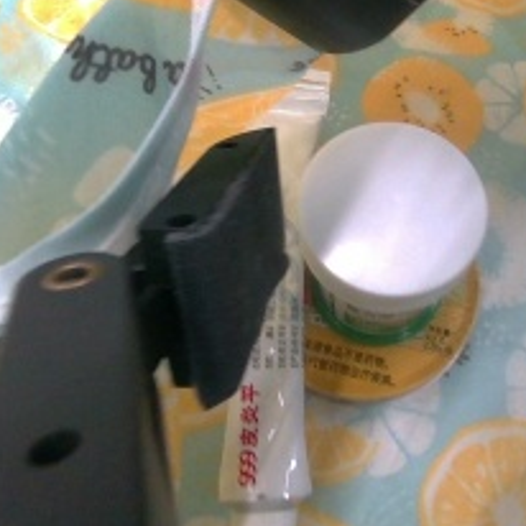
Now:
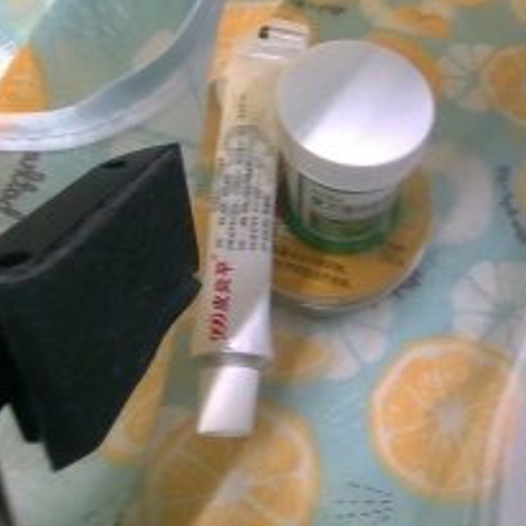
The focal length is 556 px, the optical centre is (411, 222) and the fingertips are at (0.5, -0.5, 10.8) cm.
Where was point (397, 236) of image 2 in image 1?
[442, 318]
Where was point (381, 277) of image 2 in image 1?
[426, 367]
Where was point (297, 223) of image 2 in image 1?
[330, 314]
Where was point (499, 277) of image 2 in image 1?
out of view
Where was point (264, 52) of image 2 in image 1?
[287, 107]
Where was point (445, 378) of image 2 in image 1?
[500, 469]
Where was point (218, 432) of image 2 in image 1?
out of view
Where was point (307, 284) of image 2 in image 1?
[345, 383]
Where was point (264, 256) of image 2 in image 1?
[294, 373]
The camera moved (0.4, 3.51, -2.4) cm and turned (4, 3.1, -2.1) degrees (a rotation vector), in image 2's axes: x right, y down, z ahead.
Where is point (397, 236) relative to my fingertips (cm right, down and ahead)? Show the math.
In image 1: (442, 318)
Lens distortion: small
Corrected for the turn = (442, 318) rotated by (-4, -3.1, 2.1) degrees = (408, 359)
Disparity in y = 359 - 236 = 123 px
Pixels from centre = 359 - 222 = 137 px
Depth = (focal length * move down - pixels from centre * move ahead) / disparity = (556 * 3.51 - 137 * (-2.4)) / 123 = (1951.56 - (-328.8)) / 123 = 2280.36 / 123 = 18.5 cm
Right of the camera = (x - centre x) * depth / focal length = (397 - 411) * 18.5 / 556 = -0.5 cm
Down from the camera = (y - centre y) * depth / focal length = (236 - 222) * 18.5 / 556 = 0.5 cm
Offset = (right, down, depth) - fingertips = (-0.5, 0.5, 18.5) - (0.5, -0.5, 10.8) = (-1.0, 1.0, 7.7) cm
Between the fingers? no
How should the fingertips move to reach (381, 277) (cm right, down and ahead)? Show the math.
In image 1: (426, 367)
Lens distortion: small
Corrected for the turn = (426, 367) rotated by (-4, -3.1, 2.1) degrees = (390, 409)
Disparity in y = 409 - 277 = 132 px
Pixels from centre = 409 - 222 = 187 px
Depth = (focal length * move down - pixels from centre * move ahead) / disparity = (556 * 3.51 - 187 * (-2.4)) / 132 = (1951.56 - (-448.8)) / 132 = 2400.36 / 132 = 18.2 cm
Right of the camera = (x - centre x) * depth / focal length = (381 - 411) * 18.2 / 556 = -1.0 cm
Down from the camera = (y - centre y) * depth / focal length = (277 - 222) * 18.2 / 556 = 1.8 cm
Offset = (right, down, depth) - fingertips = (-1.0, 1.8, 18.2) - (0.5, -0.5, 10.8) = (-1.5, 2.3, 7.4) cm
Between the fingers? no
